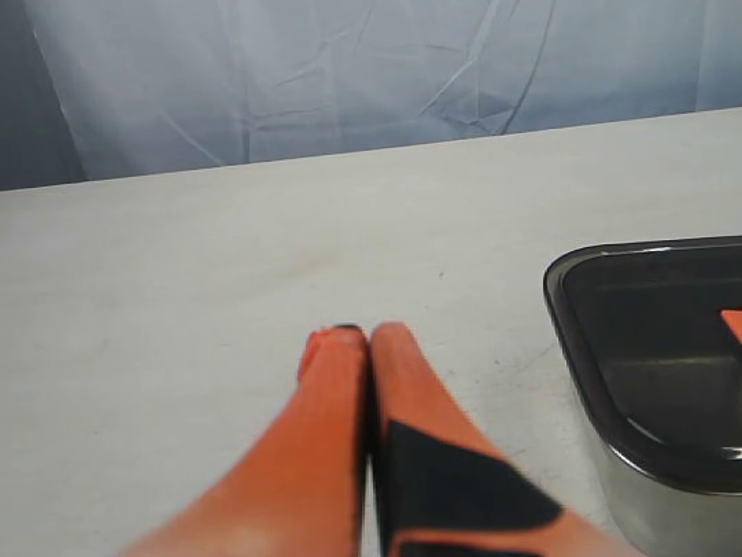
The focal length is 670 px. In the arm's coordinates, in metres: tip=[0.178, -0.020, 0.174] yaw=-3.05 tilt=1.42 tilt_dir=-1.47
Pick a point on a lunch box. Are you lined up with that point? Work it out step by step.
Lunch box: pixel (671, 515)
Going straight down, the gripper lands: below the picture
Error right in the picture ≈ 0.110 m
Error up in the picture ≈ 0.080 m
Picture right, in the arm's axes = (cos(yaw), sin(yaw)) = (cos(-3.05), sin(-3.05)) = (-0.996, -0.091)
Picture up, in the arm's axes = (-sin(yaw), cos(yaw)) = (0.091, -0.996)
Move = error right × picture right + error up × picture up = 0.110 × (-0.996, -0.091) + 0.080 × (0.091, -0.996) = (-0.102, -0.090) m
Goal = tip + move = (0.178, -0.020) + (-0.102, -0.090) = (0.076, -0.110) m
Length of the move = √((-0.102)² + (-0.090)²) = 0.136 m
Lined up (within 0.02 m)? 0.136 ≥ 0.02, so no
